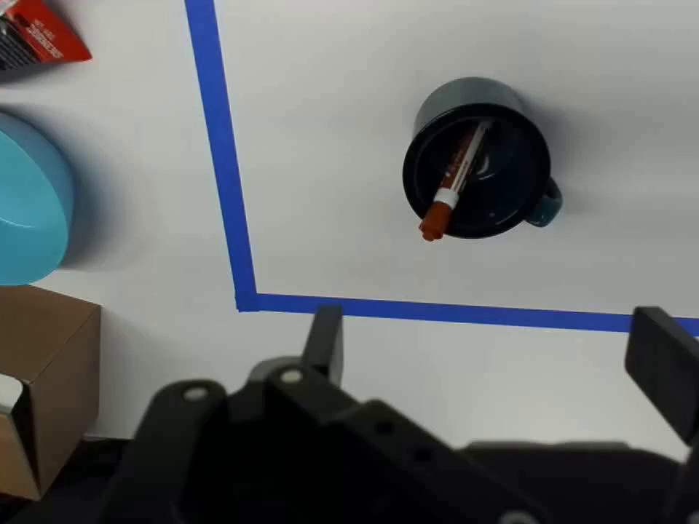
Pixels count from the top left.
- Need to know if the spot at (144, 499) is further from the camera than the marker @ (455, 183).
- nope
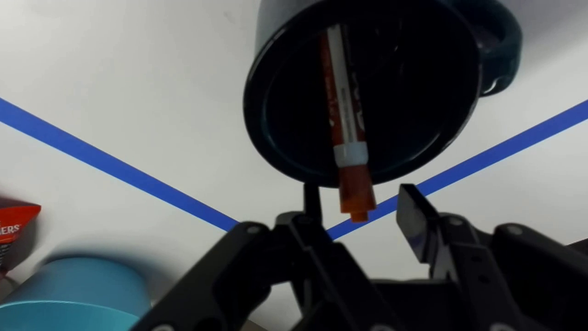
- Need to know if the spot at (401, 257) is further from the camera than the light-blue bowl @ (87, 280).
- yep
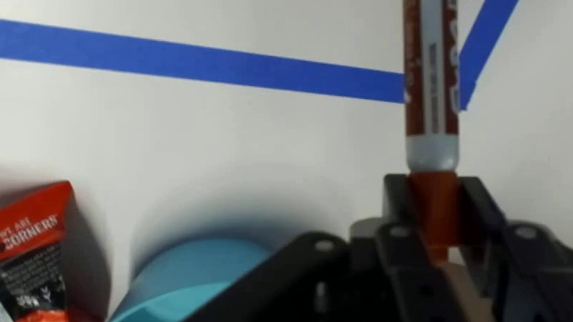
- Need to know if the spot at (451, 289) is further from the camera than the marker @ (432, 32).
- nope
